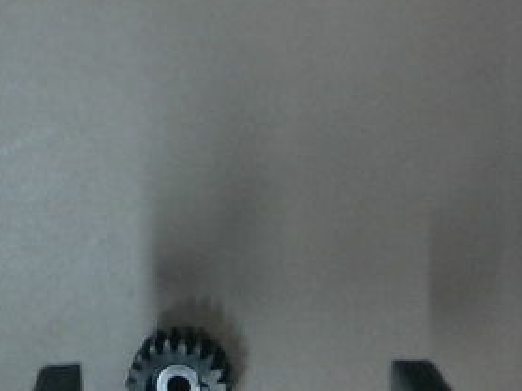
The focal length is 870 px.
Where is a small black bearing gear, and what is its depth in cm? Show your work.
Pixel: (180, 375)
Opposite edges: (127, 378), (228, 389)
Span in the image = sqrt((228 - 127)^2 + (389 - 378)^2) = 102 px
True span: about 2.1 cm
Distance from the camera = focal length * true span / span in the image = 870 * 2.1 / 102 = 17.9 cm
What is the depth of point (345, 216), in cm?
18.5
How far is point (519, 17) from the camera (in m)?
0.179
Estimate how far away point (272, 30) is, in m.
0.185
